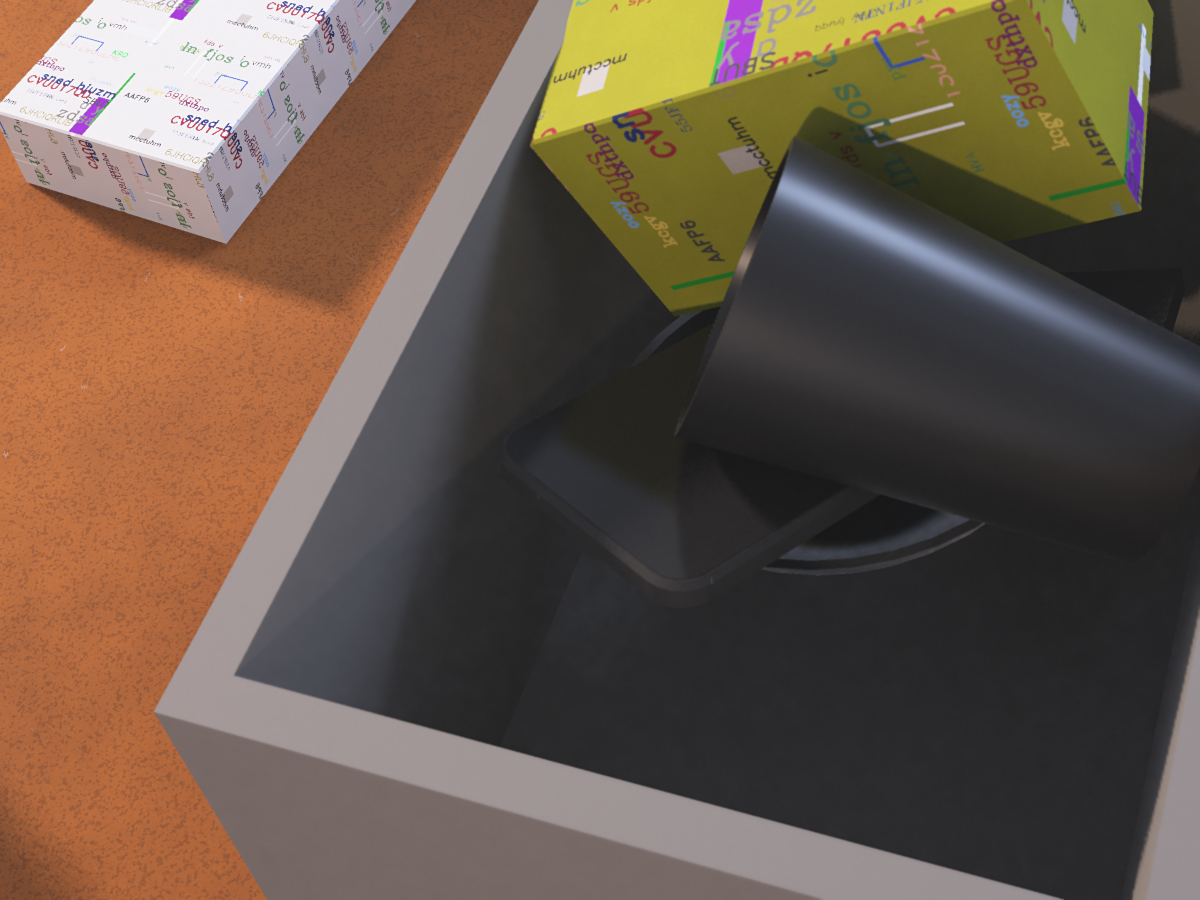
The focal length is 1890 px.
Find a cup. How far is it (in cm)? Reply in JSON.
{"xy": [943, 369], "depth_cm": 39.0}
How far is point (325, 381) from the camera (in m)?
0.642
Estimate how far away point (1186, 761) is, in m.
0.340
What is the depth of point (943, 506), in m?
0.414
